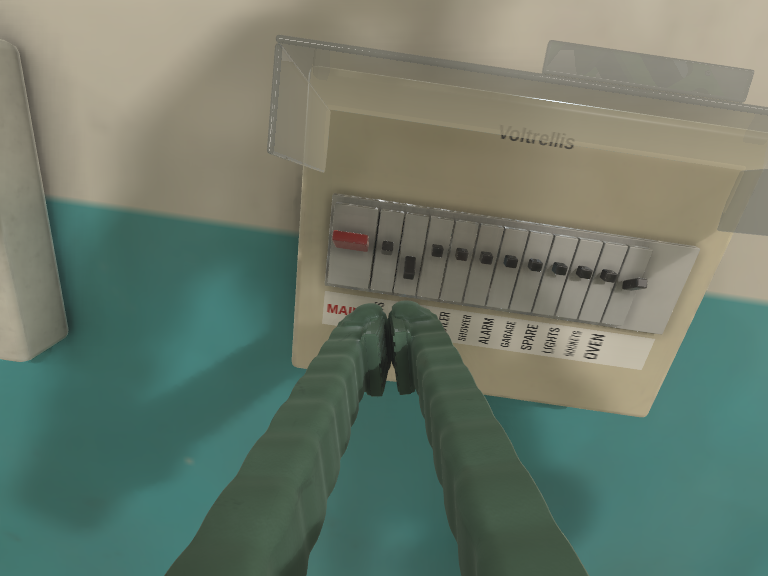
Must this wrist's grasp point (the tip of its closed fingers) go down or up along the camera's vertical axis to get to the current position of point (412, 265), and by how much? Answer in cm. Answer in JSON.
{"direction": "up", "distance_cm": 4.5}

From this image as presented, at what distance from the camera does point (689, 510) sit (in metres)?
0.50

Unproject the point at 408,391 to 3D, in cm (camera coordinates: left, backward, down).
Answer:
(-1.2, -20.0, 5.0)

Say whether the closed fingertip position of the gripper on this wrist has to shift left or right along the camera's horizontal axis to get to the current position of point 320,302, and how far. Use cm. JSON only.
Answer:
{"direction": "left", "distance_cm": 5.5}

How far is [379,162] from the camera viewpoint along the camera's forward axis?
0.29 metres

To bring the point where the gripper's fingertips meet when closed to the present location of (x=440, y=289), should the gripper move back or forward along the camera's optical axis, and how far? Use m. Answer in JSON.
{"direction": "forward", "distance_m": 0.089}

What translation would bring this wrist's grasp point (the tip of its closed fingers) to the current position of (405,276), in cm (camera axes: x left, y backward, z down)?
(-1.2, -6.3, -3.7)

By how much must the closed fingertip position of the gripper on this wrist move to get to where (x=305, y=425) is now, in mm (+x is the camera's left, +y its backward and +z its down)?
(27, 108, 12)

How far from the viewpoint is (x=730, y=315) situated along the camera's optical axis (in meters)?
0.40

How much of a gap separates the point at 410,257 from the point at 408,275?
1.6cm

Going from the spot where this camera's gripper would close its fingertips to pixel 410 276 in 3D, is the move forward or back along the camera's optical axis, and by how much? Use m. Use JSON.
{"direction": "forward", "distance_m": 0.063}

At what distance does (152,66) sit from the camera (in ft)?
1.13

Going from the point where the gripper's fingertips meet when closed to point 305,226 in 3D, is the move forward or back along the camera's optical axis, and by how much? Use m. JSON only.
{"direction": "forward", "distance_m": 0.081}

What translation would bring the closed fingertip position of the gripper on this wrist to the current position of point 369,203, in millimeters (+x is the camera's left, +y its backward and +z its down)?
(14, -66, -90)

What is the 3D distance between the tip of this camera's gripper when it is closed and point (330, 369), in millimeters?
73

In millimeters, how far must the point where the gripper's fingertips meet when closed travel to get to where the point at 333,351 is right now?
55

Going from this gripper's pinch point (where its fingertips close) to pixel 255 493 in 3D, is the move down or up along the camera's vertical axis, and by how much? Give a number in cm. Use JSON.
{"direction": "down", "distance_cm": 1.8}

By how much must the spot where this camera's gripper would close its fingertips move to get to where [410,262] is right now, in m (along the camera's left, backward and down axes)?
(-0.016, -0.068, -0.048)
